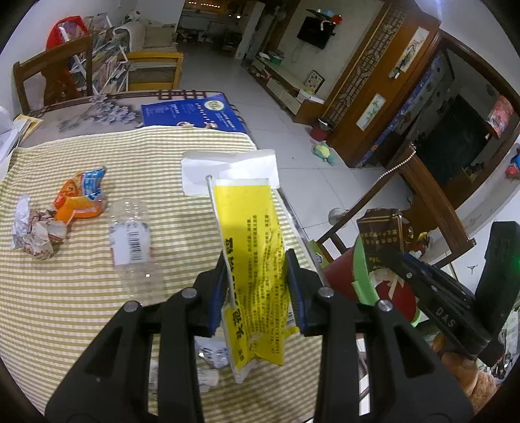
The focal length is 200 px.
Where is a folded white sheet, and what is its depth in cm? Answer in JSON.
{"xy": [227, 169], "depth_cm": 13.1}
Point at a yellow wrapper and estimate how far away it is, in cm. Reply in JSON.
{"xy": [252, 247], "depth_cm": 9.6}
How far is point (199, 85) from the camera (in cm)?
225.6
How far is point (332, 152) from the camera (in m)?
2.313
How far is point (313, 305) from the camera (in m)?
0.071
